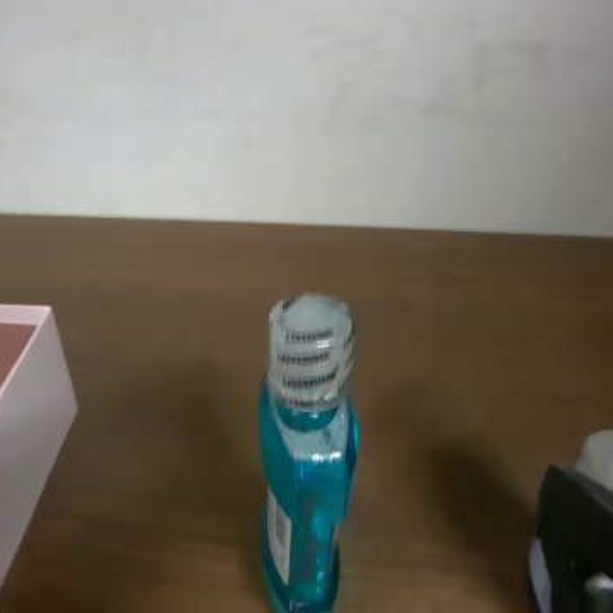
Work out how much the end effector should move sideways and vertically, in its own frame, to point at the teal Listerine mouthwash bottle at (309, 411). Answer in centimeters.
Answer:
Right 2.9 centimeters and down 4.9 centimeters.
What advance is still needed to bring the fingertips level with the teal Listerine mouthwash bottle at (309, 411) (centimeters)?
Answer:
9.8 centimeters.
